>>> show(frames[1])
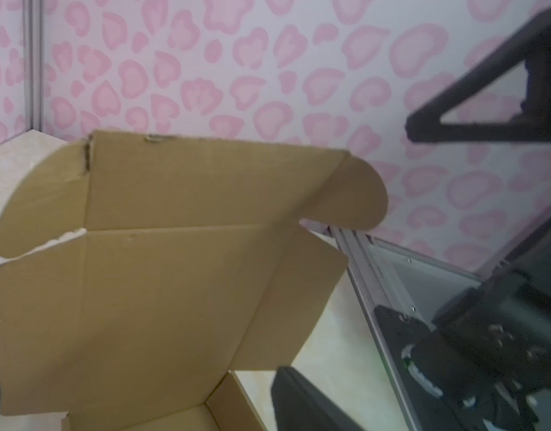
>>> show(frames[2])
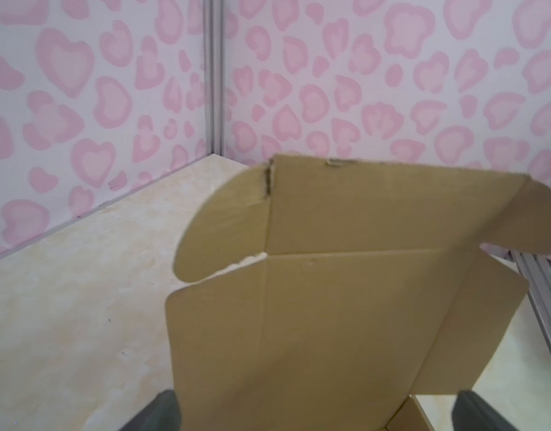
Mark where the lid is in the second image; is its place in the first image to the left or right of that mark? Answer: left
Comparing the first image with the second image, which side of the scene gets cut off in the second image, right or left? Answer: right
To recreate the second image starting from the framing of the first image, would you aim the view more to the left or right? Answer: left
